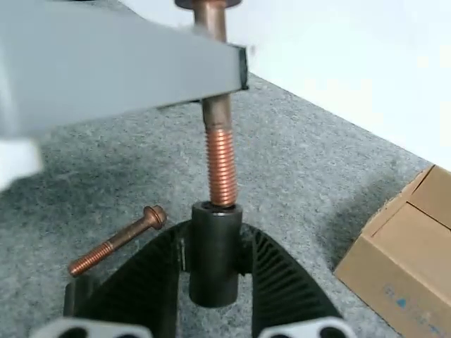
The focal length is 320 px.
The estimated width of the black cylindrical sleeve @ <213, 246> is 1.7 centimetres.
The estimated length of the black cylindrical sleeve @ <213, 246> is 3.6 centimetres.
